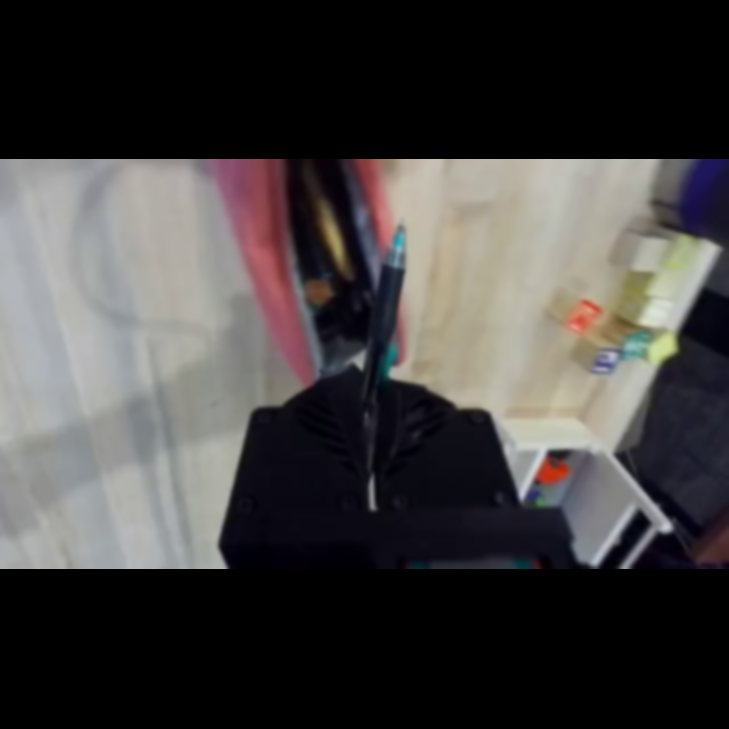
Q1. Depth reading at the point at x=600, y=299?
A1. ~16.5 inches.

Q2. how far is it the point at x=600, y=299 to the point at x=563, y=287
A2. ~2.0 inches.

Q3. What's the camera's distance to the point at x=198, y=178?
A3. ~11.0 inches.

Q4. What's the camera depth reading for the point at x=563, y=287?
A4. ~15.7 inches.

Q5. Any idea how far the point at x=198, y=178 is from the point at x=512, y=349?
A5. ~12.4 inches.

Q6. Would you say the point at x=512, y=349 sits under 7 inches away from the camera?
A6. No.

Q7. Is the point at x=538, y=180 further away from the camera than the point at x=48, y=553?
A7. No.

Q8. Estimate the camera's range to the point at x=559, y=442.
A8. ~17.9 inches.

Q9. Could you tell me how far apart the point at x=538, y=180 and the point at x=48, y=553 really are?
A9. ~22.5 inches.

